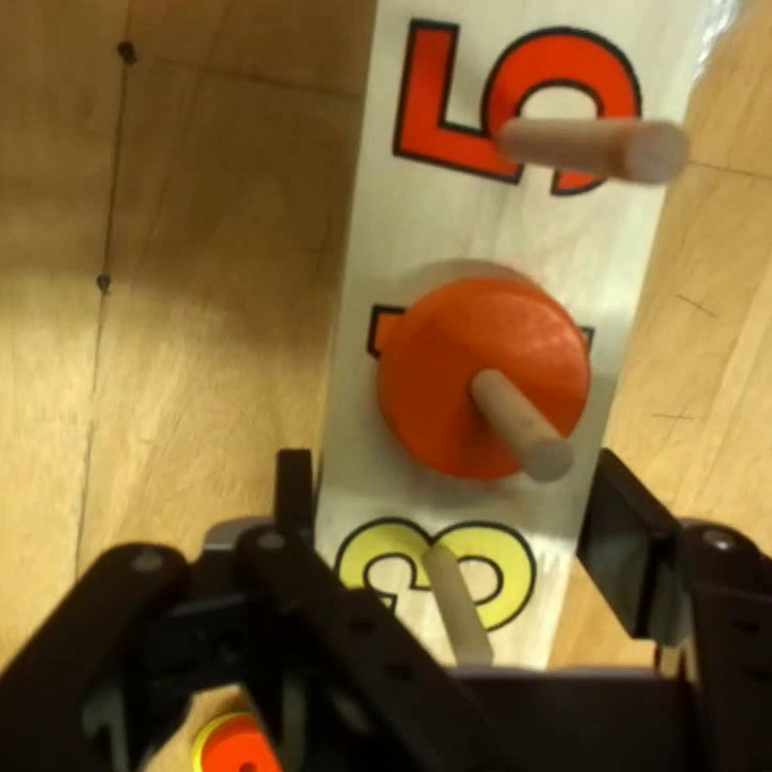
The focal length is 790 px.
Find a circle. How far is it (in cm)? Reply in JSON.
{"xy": [439, 376], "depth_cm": 14.0}
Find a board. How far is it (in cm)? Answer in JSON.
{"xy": [439, 231], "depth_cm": 13.8}
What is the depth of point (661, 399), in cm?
29.7
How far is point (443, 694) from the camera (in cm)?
8.1
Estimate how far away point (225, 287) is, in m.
0.257
